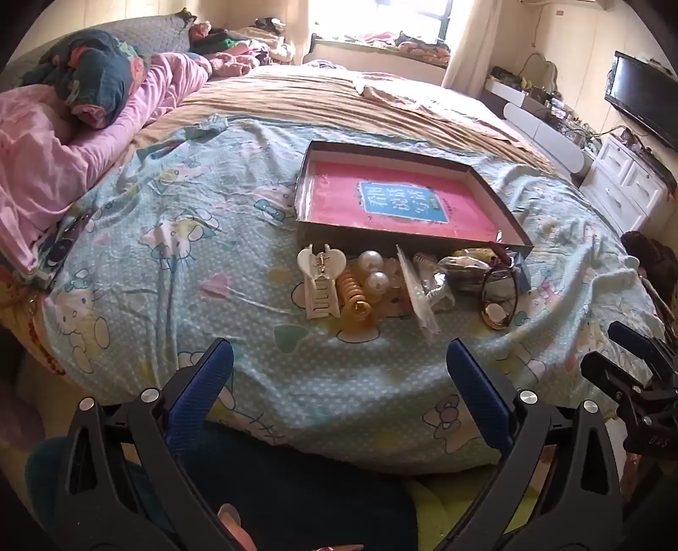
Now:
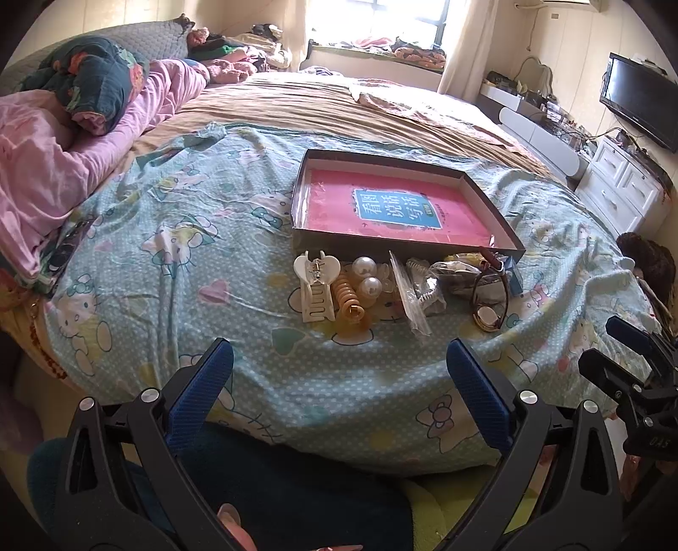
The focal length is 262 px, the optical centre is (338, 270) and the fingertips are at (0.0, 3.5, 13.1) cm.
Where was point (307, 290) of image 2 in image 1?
[311, 285]
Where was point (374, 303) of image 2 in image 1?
[380, 299]
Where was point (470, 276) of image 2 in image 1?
[479, 272]
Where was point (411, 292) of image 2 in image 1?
[419, 288]
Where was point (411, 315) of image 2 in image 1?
[419, 311]
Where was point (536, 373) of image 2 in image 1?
[544, 373]
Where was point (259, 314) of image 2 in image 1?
[261, 310]
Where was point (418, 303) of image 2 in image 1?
[425, 300]
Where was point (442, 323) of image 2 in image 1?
[449, 320]
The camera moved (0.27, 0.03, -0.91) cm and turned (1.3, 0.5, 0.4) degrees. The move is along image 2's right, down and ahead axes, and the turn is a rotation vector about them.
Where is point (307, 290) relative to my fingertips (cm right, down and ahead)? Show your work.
In image 1: (311, 285)
Lens distortion: small
With the camera's turn undone = (311, 285) rotated by (-1.3, -0.5, -0.4) degrees = (309, 291)
Shift in x = 309 − 307 = 2 px, too small to triangulate
Depth by eye ≈ 22.5 cm
Right of the camera = (x − centre x) × depth ÷ focal length = (307 − 338) × 22.5 ÷ 262 = -2.7 cm
Down from the camera = (y − centre y) × depth ÷ focal length = (290 − 270) × 22.5 ÷ 262 = 1.7 cm
Offset = (right, down, depth) − fingertips = (-2.7, 1.7, 22.5) − (0.0, 3.5, 13.1) = (-2.7, -1.8, 9.4) cm
Between the fingers? no
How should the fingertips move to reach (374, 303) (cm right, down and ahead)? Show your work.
In image 1: (380, 299)
Lens distortion: small
With the camera's turn undone = (380, 299) rotated by (-1.3, -0.5, -0.4) degrees = (378, 305)
Shift in x = 378 − 374 = 4 px, too small to triangulate
Depth by eye ≈ 24.0 cm
Right of the camera = (x − centre x) × depth ÷ focal length = (374 − 338) × 24.0 ÷ 262 = 3.3 cm
Down from the camera = (y − centre y) × depth ÷ focal length = (303 − 270) × 24.0 ÷ 262 = 3.0 cm
Offset = (right, down, depth) − fingertips = (3.3, 3.0, 24.0) − (0.0, 3.5, 13.1) = (3.3, -0.5, 10.9) cm
Between the fingers? no
